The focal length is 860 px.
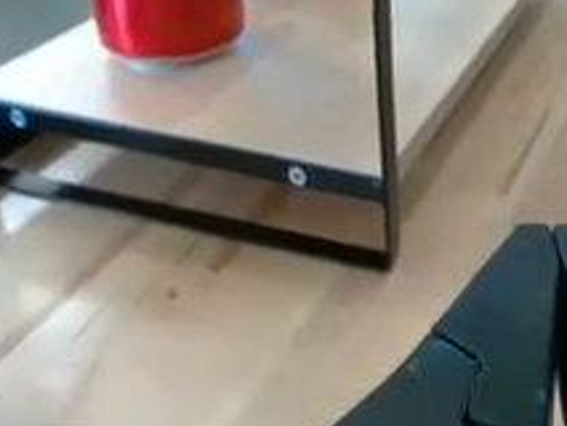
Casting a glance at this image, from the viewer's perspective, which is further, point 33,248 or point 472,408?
point 33,248

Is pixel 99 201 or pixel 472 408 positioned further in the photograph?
pixel 99 201

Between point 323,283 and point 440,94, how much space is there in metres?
0.096

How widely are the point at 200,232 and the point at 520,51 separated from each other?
0.780ft

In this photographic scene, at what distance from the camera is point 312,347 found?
1.026 ft

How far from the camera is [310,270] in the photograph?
34.9cm

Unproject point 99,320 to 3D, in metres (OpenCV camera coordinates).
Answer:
(-0.063, 0.037, 0.337)

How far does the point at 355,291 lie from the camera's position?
33.5cm

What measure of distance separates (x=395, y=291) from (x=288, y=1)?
202 millimetres

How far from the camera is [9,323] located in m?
0.341

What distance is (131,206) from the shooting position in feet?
1.293

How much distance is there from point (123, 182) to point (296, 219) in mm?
86

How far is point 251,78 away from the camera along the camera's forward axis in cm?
39.1

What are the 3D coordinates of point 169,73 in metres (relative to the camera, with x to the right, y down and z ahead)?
(-0.049, -0.063, 0.401)

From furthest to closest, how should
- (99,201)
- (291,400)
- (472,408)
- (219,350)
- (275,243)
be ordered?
1. (99,201)
2. (275,243)
3. (219,350)
4. (291,400)
5. (472,408)

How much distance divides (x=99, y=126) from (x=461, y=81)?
155 mm

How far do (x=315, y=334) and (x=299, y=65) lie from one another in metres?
0.137

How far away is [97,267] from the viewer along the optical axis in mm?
363

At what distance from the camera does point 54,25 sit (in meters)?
2.845

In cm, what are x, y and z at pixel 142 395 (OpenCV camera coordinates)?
(-4.3, 5.8, 30.4)

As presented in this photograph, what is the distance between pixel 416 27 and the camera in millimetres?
428

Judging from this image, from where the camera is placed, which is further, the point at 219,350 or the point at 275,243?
the point at 275,243

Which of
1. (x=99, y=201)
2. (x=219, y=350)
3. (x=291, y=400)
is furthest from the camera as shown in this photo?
(x=99, y=201)
